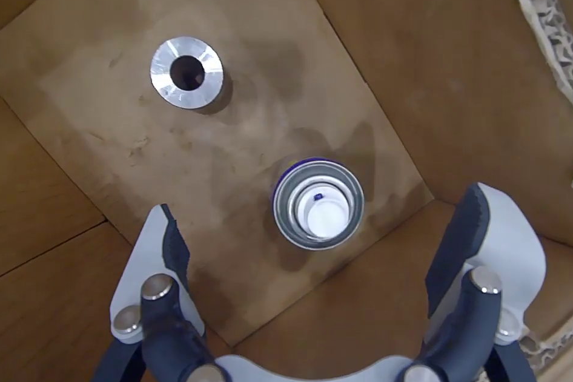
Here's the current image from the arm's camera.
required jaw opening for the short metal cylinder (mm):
40
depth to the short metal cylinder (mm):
174
